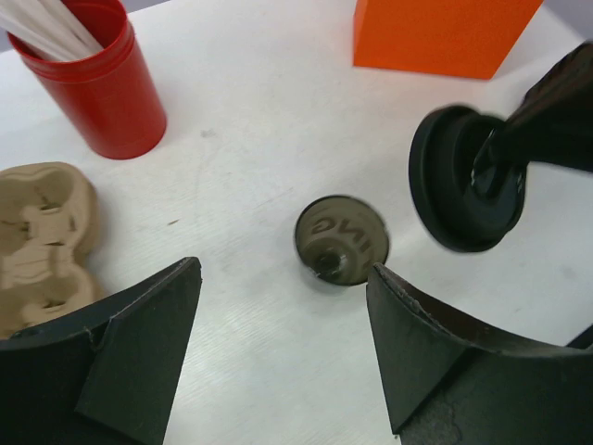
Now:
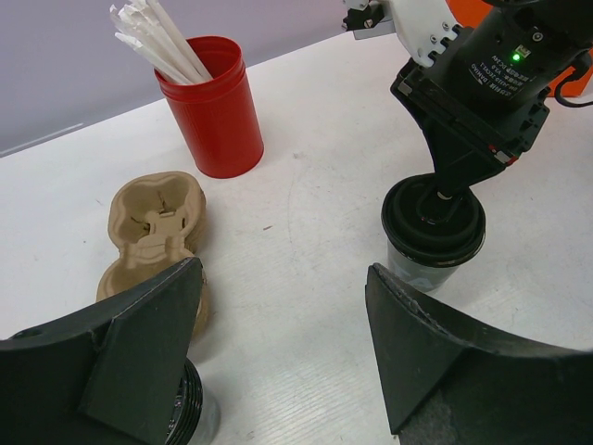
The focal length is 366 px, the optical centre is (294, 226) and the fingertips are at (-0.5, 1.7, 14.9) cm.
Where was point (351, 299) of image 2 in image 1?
[264, 303]
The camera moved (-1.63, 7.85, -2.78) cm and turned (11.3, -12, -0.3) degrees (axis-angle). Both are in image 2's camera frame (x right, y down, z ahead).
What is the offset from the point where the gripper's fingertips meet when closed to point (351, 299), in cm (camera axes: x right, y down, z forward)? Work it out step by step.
In image 1: (264, 303)
Lens distortion: small
Corrected for the turn = (264, 303) rotated by (-11.3, 12, 0.3) degrees = (341, 384)
Disparity in y = 384 − 299 = 85 px
Pixels from centre = 384 − 226 = 158 px
Depth = (focal length × move down − pixels from centre × move ahead) ÷ disparity = (366 × 7.85 − 158 × (-2.78)) ÷ 85 = (2873.1 − (-439.24)) ÷ 85 = 3312.34 ÷ 85 = 39.0 cm
Right of the camera = (x − centre x) × depth ÷ focal length = (351 − 294) × 39.0 ÷ 366 = 6.1 cm
Down from the camera = (y − centre y) × depth ÷ focal length = (299 − 226) × 39.0 ÷ 366 = 7.8 cm
Offset = (right, down, depth) − fingertips = (6.1, 7.8, 39.0) − (-0.5, 1.7, 14.9) = (6.6, 6.1, 24.1) cm
Between the fingers? no
